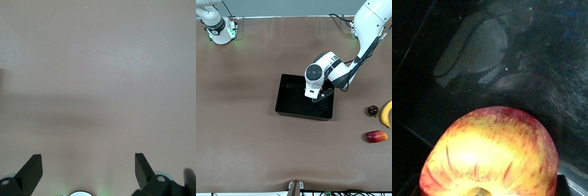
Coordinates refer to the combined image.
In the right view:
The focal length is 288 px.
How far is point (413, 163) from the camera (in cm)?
18.4
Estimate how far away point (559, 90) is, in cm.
17.2
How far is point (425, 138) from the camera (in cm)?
20.4
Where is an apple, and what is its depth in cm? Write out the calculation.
Location: (487, 182)
Edges: (419, 177), (555, 190)
Span in pixels = sqrt((555 - 419)^2 + (190 - 177)^2) = 137 px
Real span ≈ 6.4 cm
Distance from the camera = focal length * real span / span in pixels = 288 * 6.4 / 137 = 13.5 cm
